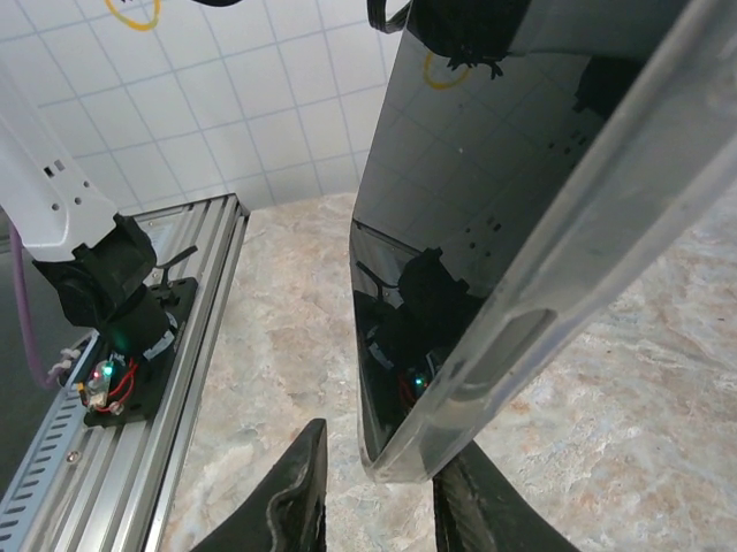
How far do you reckon the spot at pixel [203, 212] is from the spot at pixel [314, 398], in mm?
About 433 millimeters, straight-line.
Check if the spot at pixel [77, 533] is closer to camera than the spot at pixel [99, 188]. Return a boolean.
True
Compared to the spot at pixel [450, 414], how much farther from the lens is the spot at pixel [157, 119], in mm?
Just about 576 millimeters.
Is it the case that the spot at pixel [314, 398] lies farther from the camera than the spot at pixel [354, 113]? Return a boolean.
False
